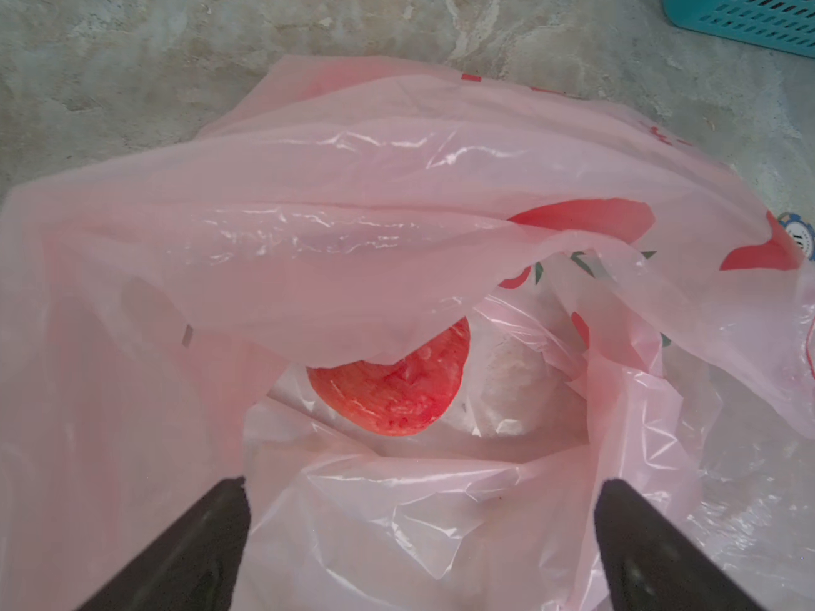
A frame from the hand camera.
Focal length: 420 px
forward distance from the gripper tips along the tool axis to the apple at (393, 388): 62 mm.
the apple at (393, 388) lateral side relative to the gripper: Left.
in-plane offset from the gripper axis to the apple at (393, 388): 14 mm left / 31 mm down.
